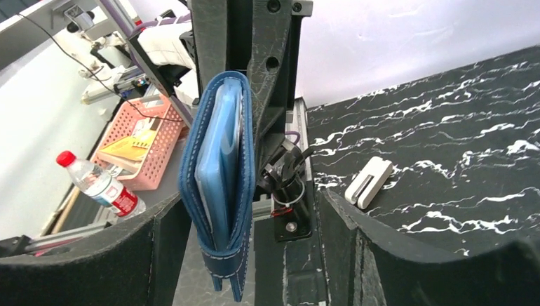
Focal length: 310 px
Comparing how far the spot at pixel 254,38 and the spot at pixel 214,119 are from the camera, the farther is the spot at pixel 254,38.
The camera is separated from the spot at pixel 522,54 by 64 centimetres.
The scene depth at the spot at pixel 56,56 is 252 centimetres.
